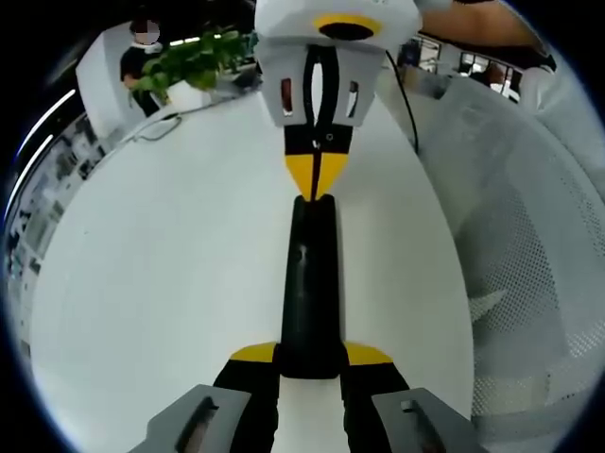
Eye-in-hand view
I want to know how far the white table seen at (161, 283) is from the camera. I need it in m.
Roughly 0.152 meters

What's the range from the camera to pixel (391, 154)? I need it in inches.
Roughly 9.5 inches

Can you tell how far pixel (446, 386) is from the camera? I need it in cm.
Roughly 9.6 centimeters

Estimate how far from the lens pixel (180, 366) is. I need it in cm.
Roughly 11.2 centimeters

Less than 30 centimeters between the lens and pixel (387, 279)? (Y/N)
Y

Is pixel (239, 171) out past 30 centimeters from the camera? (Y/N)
N

